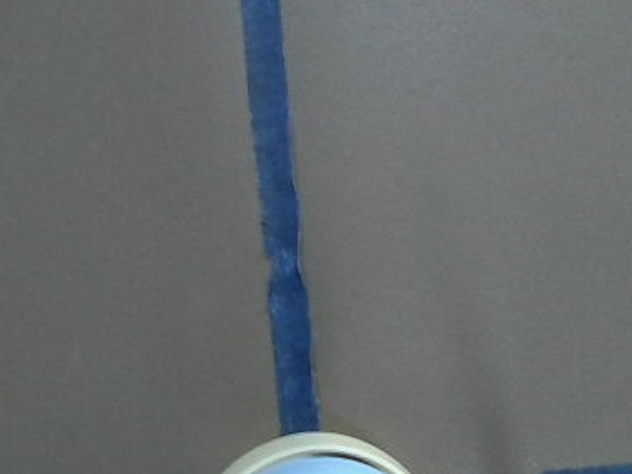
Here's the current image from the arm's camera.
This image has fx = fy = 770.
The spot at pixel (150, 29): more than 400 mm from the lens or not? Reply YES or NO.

NO.

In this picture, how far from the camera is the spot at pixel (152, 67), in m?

0.194

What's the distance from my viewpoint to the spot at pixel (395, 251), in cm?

19.6

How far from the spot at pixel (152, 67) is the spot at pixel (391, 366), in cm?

9.7

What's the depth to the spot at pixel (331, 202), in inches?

7.7

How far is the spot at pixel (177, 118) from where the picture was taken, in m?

0.194

